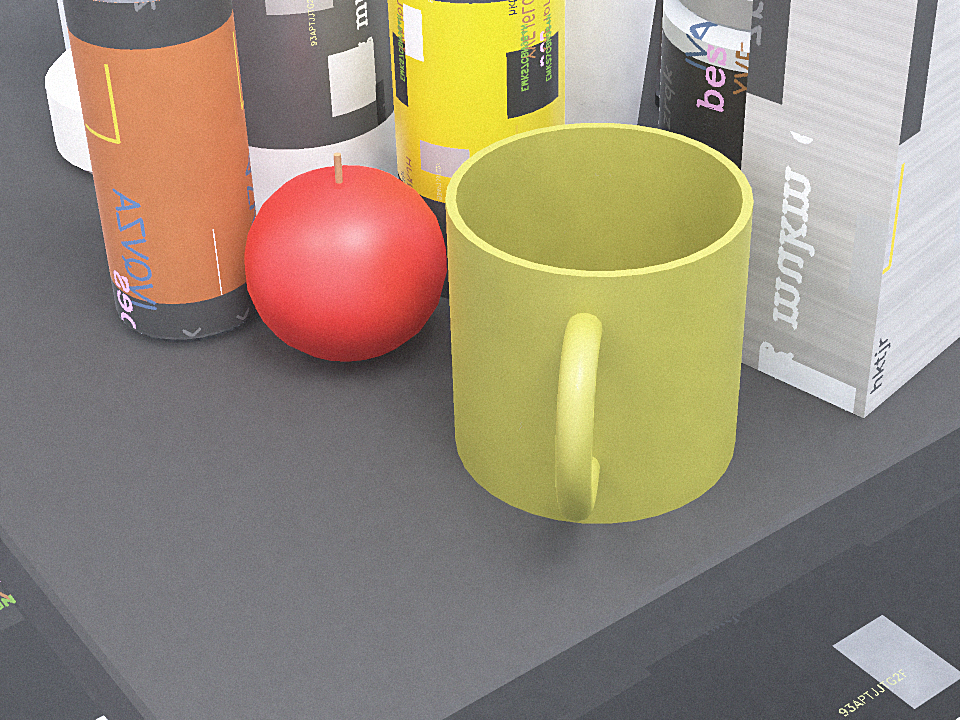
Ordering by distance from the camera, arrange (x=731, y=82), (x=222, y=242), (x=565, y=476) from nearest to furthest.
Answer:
(x=565, y=476)
(x=222, y=242)
(x=731, y=82)

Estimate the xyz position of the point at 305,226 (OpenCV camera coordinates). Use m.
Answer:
(-0.056, -0.043, 0.562)

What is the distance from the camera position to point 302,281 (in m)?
0.561

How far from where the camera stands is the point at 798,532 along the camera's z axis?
533 mm

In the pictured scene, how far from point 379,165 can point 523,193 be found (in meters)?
0.123

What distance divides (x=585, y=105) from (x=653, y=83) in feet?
0.273

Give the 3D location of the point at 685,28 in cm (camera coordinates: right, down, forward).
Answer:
(7.5, -12.0, 63.4)

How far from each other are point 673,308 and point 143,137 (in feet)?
0.612

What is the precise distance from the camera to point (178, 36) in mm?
543

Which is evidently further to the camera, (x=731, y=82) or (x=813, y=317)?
(x=731, y=82)

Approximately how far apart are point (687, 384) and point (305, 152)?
203mm

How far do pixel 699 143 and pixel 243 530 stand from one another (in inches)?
7.19

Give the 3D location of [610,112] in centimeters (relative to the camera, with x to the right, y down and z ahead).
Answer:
(5.2, -9.9, 69.8)

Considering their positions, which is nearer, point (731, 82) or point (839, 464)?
point (839, 464)

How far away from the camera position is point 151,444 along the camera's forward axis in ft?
1.850

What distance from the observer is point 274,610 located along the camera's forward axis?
0.499m

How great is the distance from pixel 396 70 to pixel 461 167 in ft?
0.267

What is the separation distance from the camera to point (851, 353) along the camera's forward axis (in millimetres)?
556

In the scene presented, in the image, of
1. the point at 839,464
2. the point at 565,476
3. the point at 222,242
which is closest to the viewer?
the point at 565,476

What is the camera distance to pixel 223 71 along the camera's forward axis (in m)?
0.562

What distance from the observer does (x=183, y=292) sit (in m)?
0.594

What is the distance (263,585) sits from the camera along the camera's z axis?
19.99 inches

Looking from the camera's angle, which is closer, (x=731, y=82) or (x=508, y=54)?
(x=508, y=54)
